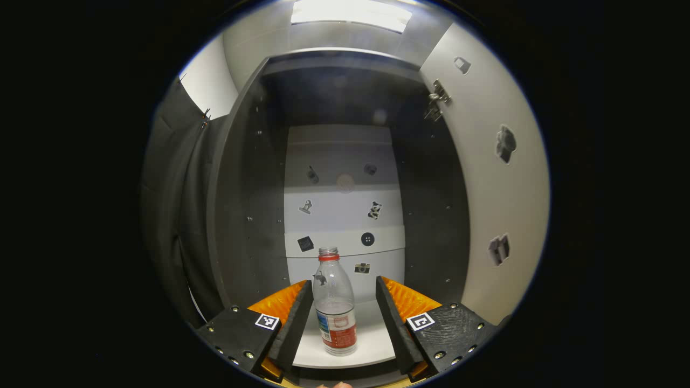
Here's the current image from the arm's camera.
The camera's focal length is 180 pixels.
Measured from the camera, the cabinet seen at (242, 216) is 8.2 inches away.
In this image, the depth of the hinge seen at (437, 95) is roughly 9.3 inches.
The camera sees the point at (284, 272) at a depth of 14.3 inches.
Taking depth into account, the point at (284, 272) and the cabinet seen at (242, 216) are 9.4 inches apart.
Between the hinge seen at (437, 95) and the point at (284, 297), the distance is 16.0 inches.
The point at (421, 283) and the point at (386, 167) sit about 15.2 inches from each other.
